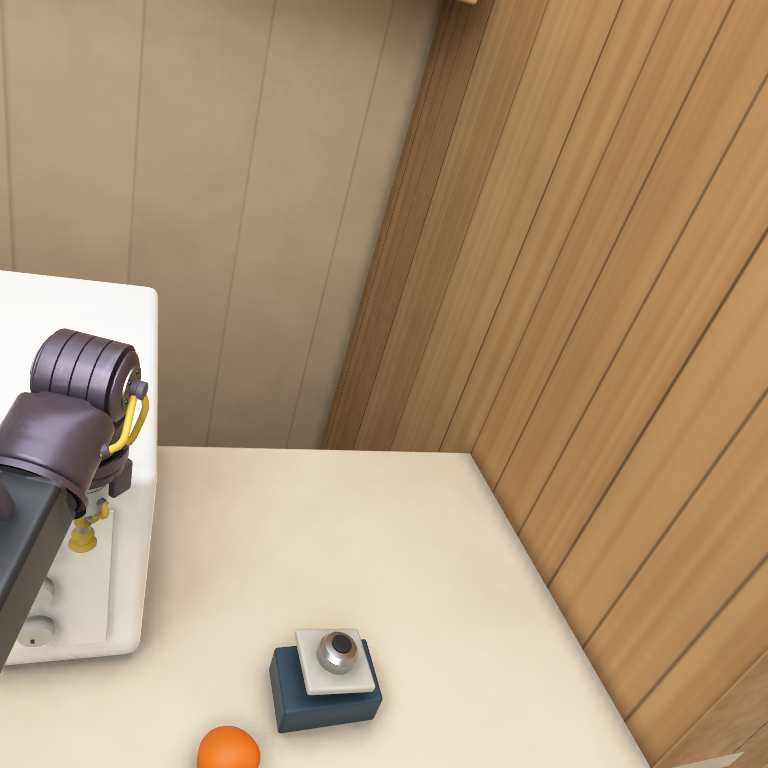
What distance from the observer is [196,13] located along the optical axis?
1.54 meters

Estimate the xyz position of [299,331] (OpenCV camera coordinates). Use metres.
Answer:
(-0.291, -0.181, 2.152)

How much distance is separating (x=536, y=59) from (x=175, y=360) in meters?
1.42

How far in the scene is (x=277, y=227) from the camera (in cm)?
191.5

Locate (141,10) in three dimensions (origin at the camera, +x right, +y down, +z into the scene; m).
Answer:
(-0.585, -0.901, 1.508)

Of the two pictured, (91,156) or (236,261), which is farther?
(236,261)

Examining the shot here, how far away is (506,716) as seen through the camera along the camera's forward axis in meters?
0.89

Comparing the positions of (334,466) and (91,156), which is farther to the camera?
(91,156)

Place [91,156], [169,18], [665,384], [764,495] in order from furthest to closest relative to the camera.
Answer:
[91,156] → [169,18] → [665,384] → [764,495]

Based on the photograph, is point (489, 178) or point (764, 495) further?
point (489, 178)

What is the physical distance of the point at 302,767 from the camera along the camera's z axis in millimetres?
759

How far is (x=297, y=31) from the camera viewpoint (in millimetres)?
1625

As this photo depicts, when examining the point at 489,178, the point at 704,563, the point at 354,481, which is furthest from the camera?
the point at 489,178

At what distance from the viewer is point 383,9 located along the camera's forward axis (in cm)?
165.0

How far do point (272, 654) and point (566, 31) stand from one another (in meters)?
1.19

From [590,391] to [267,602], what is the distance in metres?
0.62

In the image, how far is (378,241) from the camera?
2015mm

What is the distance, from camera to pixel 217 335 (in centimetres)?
207.3

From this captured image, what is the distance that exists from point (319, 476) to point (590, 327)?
0.56m

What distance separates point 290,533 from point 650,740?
2.028ft

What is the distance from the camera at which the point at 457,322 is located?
1.49 metres

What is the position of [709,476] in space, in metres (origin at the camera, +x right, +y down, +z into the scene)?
(0.429, 0.122, 0.823)

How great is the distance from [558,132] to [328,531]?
0.85 m
